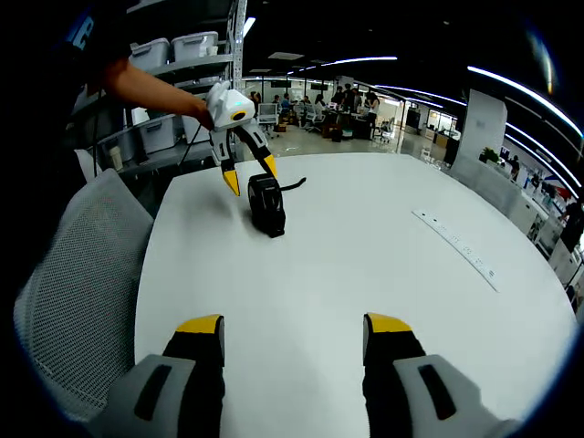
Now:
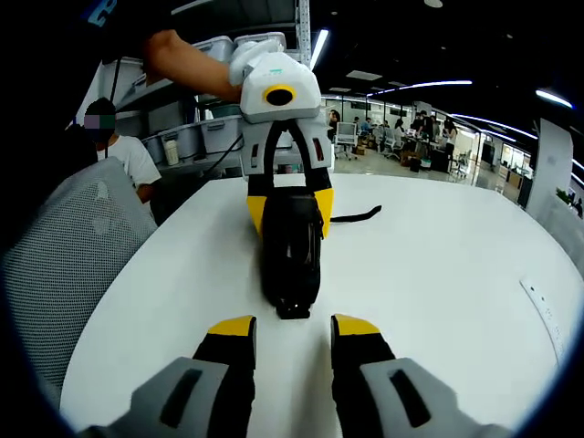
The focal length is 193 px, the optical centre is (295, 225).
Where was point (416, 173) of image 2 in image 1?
[338, 143]
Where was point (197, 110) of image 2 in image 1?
[125, 111]
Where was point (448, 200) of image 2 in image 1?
[357, 167]
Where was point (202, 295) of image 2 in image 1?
[221, 242]
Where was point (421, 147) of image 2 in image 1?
[342, 118]
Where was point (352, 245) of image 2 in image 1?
[293, 202]
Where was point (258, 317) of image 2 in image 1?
[258, 242]
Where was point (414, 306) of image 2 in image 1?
[333, 224]
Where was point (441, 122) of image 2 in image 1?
[363, 93]
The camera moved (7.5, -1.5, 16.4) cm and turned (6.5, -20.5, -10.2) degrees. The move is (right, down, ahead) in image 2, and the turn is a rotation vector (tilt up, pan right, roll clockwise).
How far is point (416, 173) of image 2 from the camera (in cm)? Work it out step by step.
In image 1: (338, 143)
Lens distortion: too large to triangulate
Depth ~ 325.6 cm
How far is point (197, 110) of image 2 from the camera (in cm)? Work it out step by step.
In image 1: (125, 111)
Lens distortion: too large to triangulate
Depth ~ 221.0 cm
